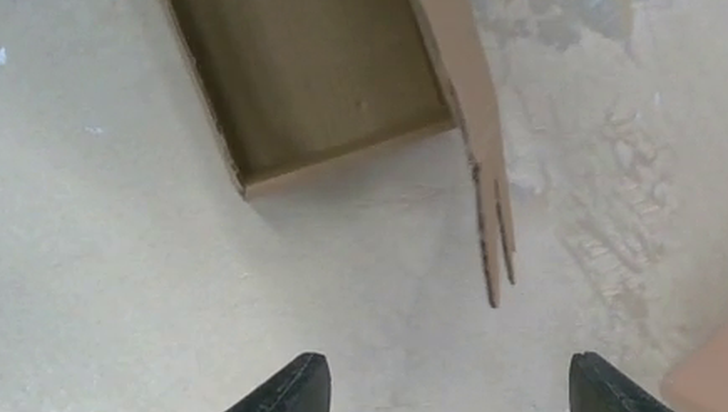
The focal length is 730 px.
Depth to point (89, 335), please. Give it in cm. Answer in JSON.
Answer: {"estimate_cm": 28.5}
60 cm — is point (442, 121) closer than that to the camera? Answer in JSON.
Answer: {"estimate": true}
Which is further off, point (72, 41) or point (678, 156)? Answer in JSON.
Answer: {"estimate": "point (678, 156)"}
